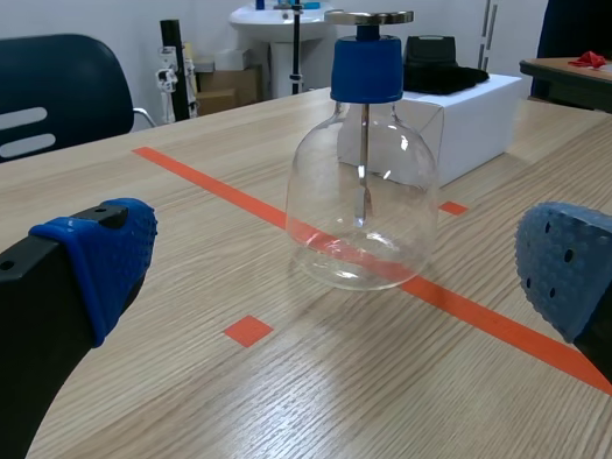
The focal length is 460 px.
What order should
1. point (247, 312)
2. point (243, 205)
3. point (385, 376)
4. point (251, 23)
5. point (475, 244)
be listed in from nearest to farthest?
1. point (385, 376)
2. point (247, 312)
3. point (475, 244)
4. point (243, 205)
5. point (251, 23)

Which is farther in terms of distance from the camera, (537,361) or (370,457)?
(537,361)

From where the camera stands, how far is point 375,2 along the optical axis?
2.64 m

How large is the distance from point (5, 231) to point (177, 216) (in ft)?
0.48

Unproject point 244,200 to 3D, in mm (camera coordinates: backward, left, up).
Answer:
(-433, 59, 27)

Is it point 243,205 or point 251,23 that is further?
point 251,23

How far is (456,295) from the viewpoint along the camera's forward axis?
30.9 cm

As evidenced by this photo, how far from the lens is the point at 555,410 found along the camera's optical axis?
0.23 m

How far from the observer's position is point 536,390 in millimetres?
240

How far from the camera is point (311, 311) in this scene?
295 millimetres

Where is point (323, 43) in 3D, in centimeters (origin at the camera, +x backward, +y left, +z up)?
(-264.0, -9.9, 107.7)

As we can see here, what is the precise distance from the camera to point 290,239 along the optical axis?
0.31 meters

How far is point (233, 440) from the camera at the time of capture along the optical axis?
0.704ft

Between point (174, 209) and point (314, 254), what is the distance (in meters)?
0.18

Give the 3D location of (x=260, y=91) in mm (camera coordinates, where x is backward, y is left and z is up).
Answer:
(-2747, 276, 833)

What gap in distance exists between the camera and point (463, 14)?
257.4 cm

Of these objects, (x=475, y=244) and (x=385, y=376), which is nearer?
(x=385, y=376)

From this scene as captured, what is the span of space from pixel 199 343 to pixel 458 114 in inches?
12.15

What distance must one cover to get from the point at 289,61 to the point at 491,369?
7.866 ft

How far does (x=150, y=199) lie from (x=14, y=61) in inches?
21.55

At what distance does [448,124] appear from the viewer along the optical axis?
1.364 ft

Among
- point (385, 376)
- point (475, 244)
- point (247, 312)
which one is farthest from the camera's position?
point (475, 244)

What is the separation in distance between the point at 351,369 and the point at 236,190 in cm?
25.0
